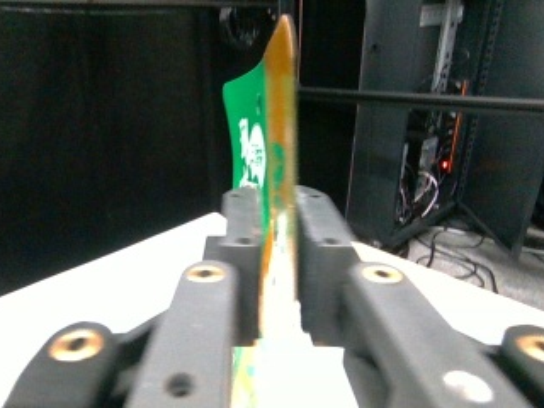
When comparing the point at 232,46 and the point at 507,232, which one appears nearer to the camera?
the point at 232,46

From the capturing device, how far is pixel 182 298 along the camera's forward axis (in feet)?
0.211

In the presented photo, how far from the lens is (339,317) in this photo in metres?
0.081

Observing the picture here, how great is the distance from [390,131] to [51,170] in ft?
3.833

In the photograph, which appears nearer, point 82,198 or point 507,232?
point 82,198

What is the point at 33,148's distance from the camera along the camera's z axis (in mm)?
966

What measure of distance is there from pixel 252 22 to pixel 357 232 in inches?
36.60

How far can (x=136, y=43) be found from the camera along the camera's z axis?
1069 millimetres

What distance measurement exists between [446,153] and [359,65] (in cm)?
82.1

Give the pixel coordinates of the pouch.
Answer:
[255,145]

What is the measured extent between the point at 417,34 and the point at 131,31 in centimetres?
93.2

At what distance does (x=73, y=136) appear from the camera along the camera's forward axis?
102.9 cm

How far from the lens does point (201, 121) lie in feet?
4.247

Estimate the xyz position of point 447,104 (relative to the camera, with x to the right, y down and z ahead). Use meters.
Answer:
(0.438, -0.249, 0.962)

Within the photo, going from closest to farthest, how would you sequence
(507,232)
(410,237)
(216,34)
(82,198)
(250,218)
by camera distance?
1. (250,218)
2. (82,198)
3. (216,34)
4. (507,232)
5. (410,237)

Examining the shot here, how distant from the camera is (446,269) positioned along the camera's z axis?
5.184 ft

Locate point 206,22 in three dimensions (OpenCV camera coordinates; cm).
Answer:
(-21.7, -59.7, 119.8)

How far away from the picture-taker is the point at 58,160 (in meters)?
1.018
